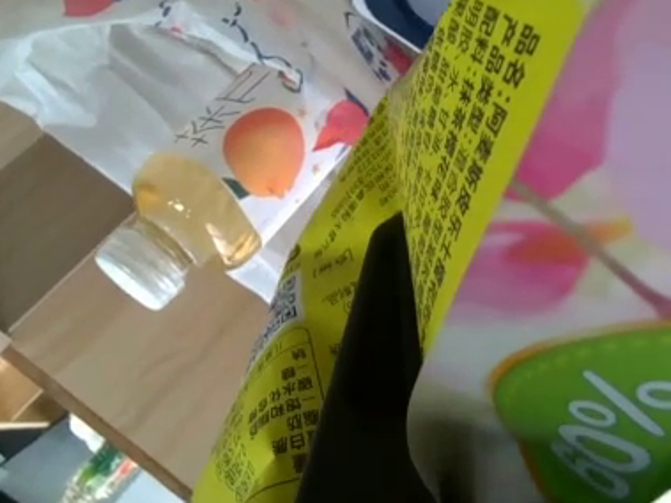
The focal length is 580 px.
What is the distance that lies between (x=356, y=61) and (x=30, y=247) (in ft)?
1.856

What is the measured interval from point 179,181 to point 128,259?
0.042 m

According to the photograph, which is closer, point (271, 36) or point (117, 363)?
point (271, 36)

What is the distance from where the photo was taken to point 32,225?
2.319ft

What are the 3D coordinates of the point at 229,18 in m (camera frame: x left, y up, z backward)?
(0.043, 0.096, -0.248)

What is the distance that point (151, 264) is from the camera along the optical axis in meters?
0.269

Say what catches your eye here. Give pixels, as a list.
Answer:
- pouch (643, 257)

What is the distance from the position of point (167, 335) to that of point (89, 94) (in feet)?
1.338

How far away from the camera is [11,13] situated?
0.936ft

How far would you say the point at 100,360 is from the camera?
0.710 metres

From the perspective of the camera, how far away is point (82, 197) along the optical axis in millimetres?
731

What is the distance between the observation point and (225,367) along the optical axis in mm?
755

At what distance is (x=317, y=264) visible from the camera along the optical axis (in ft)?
0.409

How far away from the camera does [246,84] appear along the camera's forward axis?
30.3 centimetres

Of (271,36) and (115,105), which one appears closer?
(271,36)

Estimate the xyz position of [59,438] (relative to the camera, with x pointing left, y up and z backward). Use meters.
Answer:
(0.888, -0.606, -1.921)

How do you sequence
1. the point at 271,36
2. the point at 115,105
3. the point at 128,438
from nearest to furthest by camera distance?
the point at 271,36 < the point at 115,105 < the point at 128,438

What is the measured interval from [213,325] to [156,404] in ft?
0.388
